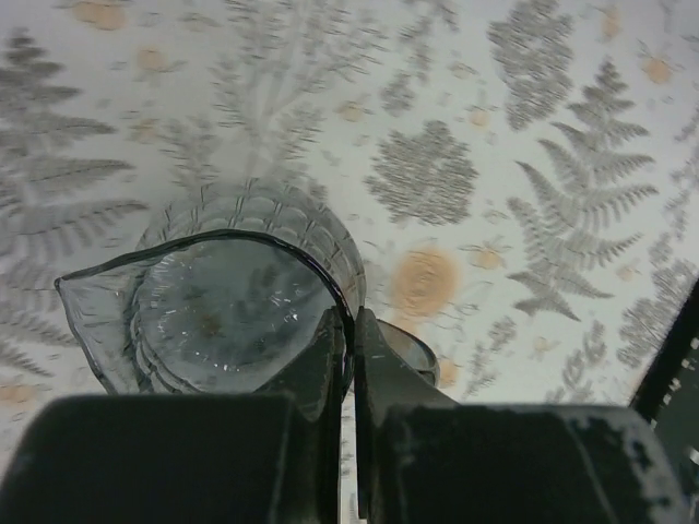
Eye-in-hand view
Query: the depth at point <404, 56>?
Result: 22.1 cm
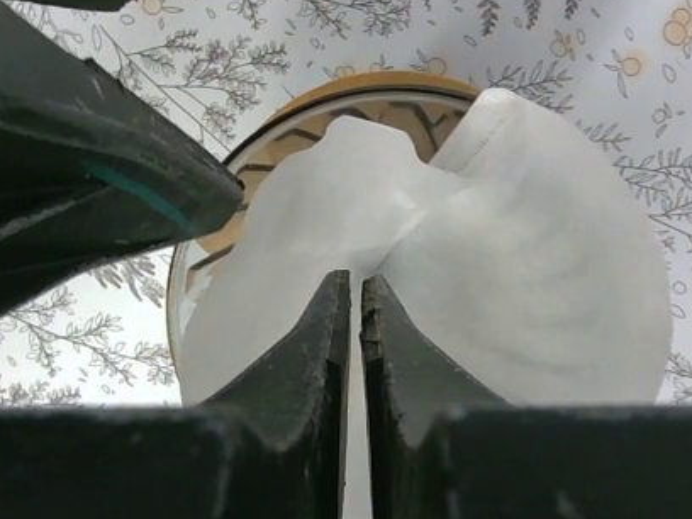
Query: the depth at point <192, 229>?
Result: 11.9 cm
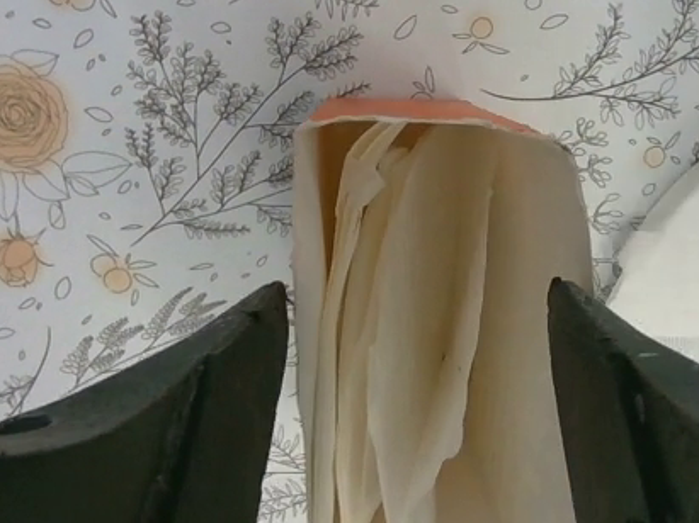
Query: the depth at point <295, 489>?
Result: 30.3 cm
